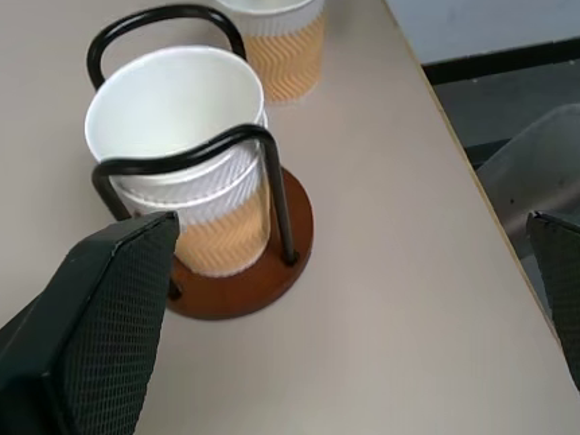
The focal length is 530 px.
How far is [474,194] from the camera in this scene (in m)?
0.307

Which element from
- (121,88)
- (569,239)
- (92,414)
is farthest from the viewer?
(121,88)

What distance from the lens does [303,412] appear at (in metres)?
0.253

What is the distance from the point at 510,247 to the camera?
0.954 feet

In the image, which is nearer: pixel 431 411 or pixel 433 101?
pixel 431 411

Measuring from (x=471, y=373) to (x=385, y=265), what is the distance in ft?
0.222

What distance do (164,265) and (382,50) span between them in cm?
30.6

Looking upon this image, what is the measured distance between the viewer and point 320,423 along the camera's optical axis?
25.1cm

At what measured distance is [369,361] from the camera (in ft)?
0.863

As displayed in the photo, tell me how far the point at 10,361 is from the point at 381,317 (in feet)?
0.751

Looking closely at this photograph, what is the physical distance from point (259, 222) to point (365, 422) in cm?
10.5

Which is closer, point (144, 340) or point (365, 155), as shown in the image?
point (144, 340)

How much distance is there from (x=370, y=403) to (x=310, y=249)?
82 millimetres

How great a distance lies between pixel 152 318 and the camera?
0.091 metres

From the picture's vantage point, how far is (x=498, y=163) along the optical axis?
52.5cm

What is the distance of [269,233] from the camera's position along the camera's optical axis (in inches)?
11.11

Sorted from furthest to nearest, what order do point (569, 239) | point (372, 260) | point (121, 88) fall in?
point (372, 260) → point (121, 88) → point (569, 239)

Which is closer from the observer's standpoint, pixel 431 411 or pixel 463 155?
pixel 431 411

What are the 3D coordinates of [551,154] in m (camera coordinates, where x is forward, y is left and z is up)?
(0.468, -0.233, 0.057)

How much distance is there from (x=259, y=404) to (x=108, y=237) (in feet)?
0.633

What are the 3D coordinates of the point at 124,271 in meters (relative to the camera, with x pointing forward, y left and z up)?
(0.079, 0.024, -0.008)

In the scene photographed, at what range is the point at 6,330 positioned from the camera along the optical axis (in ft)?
0.219

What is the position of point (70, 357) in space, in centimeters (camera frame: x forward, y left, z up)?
(6.4, 2.6, -1.7)
